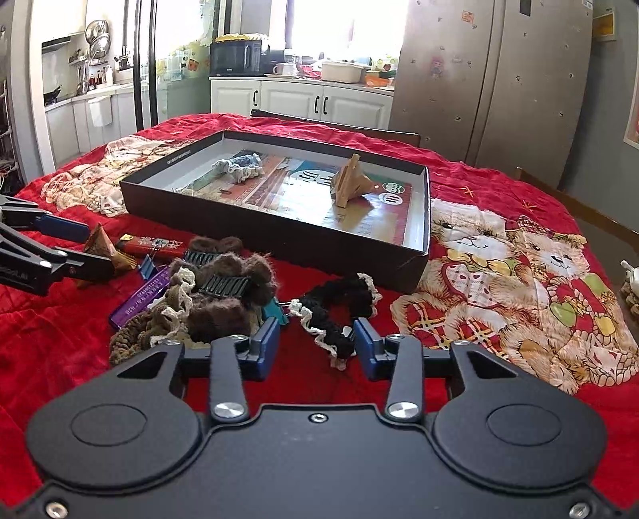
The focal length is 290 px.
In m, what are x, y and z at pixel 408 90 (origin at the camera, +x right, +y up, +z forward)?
(0.414, 0.731, 1.170)

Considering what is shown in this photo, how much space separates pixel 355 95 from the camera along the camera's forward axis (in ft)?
5.234

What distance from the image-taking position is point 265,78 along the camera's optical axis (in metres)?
1.712

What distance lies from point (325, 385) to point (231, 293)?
2.99 inches

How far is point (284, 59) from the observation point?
1.870 m

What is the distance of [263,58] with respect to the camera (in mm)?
1692

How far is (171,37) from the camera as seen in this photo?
149.2 centimetres

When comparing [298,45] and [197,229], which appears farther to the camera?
[298,45]

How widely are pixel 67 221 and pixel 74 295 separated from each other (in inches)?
2.76

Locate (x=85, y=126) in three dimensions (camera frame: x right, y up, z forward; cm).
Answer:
(-262.5, 141.1, 236.8)

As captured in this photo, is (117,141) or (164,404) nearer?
(164,404)

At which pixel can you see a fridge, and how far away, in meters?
(479, 80), 1.009 meters

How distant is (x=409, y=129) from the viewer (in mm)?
1268

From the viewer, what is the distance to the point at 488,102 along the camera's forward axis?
1.046 metres

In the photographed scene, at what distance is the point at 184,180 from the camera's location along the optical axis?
0.366m

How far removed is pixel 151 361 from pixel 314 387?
4.29 inches

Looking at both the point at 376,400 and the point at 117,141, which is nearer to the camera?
the point at 376,400

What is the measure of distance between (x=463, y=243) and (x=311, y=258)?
6.88 inches
